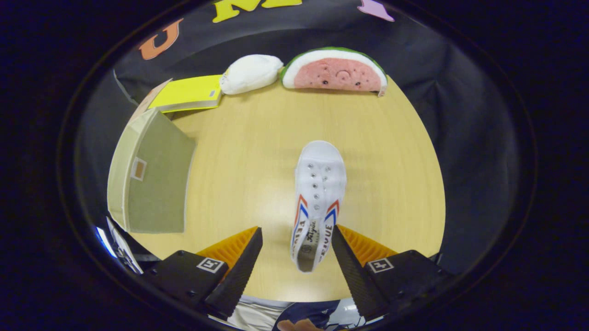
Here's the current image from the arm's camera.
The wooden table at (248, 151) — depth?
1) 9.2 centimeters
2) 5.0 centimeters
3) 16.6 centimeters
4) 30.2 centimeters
4
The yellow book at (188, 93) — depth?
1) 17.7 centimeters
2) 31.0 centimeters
2
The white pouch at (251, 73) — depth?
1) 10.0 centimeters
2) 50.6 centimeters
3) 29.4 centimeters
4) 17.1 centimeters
3
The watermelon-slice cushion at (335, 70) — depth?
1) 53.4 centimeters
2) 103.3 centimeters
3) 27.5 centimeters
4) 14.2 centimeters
3
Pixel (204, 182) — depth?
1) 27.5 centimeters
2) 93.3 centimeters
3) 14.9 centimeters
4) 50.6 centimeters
1
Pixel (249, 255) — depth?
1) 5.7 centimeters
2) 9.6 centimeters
2
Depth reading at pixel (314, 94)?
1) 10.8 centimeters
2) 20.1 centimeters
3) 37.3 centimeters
3
